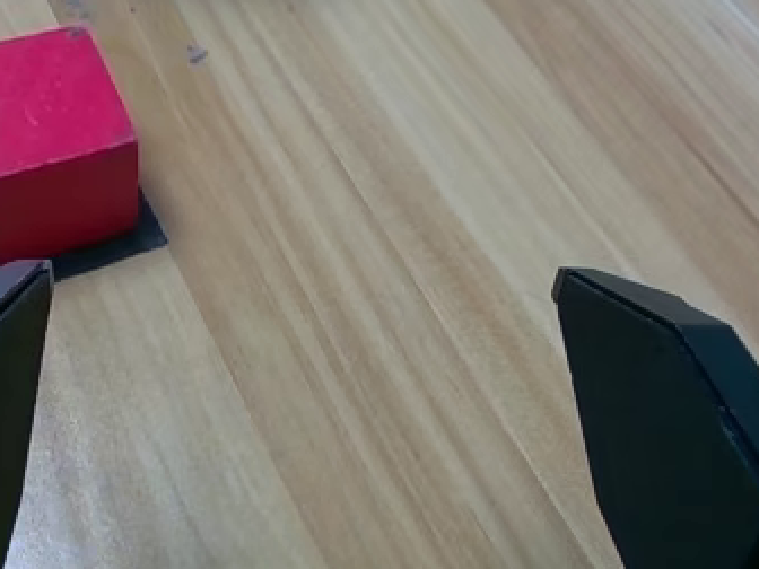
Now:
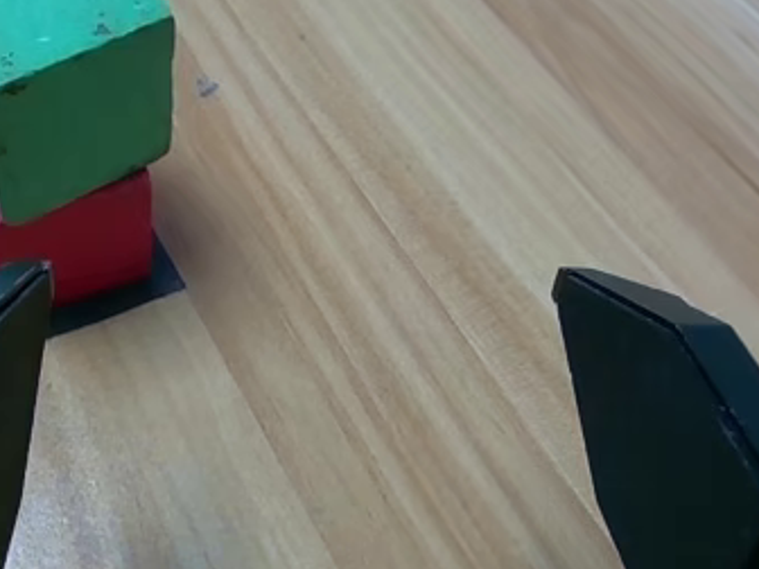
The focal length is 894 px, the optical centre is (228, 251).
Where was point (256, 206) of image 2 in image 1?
[238, 169]
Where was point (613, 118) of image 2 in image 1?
[583, 99]
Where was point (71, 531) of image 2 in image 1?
[52, 462]
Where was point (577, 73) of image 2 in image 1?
[552, 54]
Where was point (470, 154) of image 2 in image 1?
[444, 128]
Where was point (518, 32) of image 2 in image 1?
[499, 12]
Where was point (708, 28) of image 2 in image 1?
[682, 15]
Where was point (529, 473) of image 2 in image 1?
[477, 427]
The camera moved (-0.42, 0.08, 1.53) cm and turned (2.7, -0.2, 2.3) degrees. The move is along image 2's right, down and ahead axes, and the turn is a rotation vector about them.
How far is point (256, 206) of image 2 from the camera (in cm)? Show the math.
Same point in image 1: (238, 169)
Lens distortion: small
Without the rotation = (238, 169) rotated by (-2.7, 0.2, -2.3) degrees = (239, 211)
Disparity in x = 239 - 256 = -17 px
Pixels from centre = 239 - 228 = 11 px
Depth = (focal length * move right - pixels from centre * move ahead) / disparity = (894 * (-0.42) - 11 * 1.53) / (-17) = (-375.48 - 16.83) / (-17) = -392.31 / (-17) = 23.1 cm
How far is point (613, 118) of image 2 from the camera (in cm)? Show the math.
Same point in image 1: (583, 99)
Lens distortion: small
Without the rotation = (583, 99) rotated by (-2.7, 0.2, -2.3) degrees = (579, 128)
Disparity in x = 579 - 613 = -34 px
Pixels from centre = 579 - 228 = 351 px
Depth = (focal length * move right - pixels from centre * move ahead) / disparity = (894 * (-0.42) - 351 * 1.53) / (-34) = (-375.48 - 537.03) / (-34) = -912.51 / (-34) = 26.8 cm
